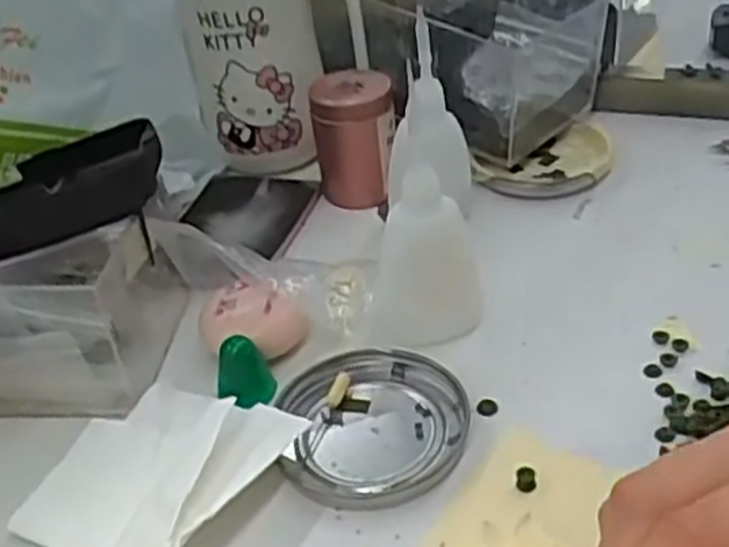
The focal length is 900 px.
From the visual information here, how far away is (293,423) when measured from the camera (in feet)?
1.15

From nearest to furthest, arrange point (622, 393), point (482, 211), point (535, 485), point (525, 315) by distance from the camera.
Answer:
point (535, 485) → point (622, 393) → point (525, 315) → point (482, 211)

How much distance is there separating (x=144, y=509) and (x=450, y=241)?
0.540 feet

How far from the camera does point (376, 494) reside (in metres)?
0.34

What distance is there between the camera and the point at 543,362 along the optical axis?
388 mm

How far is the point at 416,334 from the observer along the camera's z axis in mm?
396

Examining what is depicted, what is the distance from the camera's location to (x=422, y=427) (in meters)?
0.36

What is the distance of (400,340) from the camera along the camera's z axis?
1.310ft

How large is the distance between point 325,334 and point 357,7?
0.21 m

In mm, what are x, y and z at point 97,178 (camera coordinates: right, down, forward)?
(-115, -41, 392)

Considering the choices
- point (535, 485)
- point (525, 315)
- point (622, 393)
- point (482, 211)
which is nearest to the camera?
point (535, 485)

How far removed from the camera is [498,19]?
0.55m

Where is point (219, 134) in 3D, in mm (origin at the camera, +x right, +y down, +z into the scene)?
(-85, -82, 529)

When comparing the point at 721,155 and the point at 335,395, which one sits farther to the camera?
the point at 721,155

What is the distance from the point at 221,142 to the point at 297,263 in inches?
5.41

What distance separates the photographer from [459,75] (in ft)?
1.67

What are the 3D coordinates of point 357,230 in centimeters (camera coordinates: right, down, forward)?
(-0.4, -2.3, 48.7)

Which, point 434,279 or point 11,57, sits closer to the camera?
point 434,279

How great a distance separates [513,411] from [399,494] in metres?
0.06

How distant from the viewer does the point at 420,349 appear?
39.8 centimetres

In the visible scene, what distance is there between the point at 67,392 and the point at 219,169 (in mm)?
200

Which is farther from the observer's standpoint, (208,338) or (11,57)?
(11,57)

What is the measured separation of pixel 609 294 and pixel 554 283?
0.03m
